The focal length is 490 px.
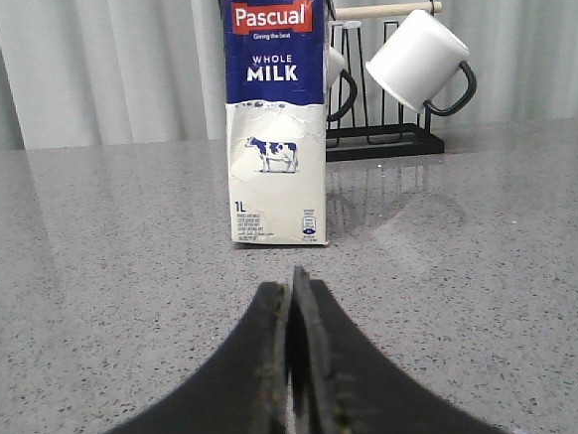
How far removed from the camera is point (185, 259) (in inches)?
14.87

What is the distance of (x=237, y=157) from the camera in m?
0.359

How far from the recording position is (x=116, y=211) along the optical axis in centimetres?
49.1

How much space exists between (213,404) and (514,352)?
0.229 metres

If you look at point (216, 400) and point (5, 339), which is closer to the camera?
point (216, 400)

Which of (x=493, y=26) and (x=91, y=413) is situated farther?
(x=493, y=26)

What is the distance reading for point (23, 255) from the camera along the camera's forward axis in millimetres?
405

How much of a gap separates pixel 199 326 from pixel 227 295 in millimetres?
36

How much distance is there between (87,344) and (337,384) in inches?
9.82

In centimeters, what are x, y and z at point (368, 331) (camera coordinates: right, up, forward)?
(4.7, -6.7, 29.0)

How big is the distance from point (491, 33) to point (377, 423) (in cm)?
80.4

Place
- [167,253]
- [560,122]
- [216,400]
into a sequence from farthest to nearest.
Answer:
1. [560,122]
2. [167,253]
3. [216,400]

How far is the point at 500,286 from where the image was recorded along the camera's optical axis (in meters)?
0.312

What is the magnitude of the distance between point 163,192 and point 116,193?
0.178ft

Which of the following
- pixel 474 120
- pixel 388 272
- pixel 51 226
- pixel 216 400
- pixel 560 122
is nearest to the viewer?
pixel 216 400

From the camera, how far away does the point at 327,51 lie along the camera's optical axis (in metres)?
0.348

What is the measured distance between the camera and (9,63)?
2.400ft

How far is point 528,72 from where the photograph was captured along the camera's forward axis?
0.773 metres

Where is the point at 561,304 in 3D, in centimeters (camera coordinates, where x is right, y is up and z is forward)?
(16.0, -5.1, 29.1)

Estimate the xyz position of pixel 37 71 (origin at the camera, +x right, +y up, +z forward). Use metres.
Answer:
(-0.382, 0.222, 0.739)

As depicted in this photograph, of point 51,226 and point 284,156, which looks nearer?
point 284,156

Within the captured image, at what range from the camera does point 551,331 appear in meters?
0.267

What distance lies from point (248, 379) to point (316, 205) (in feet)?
0.967
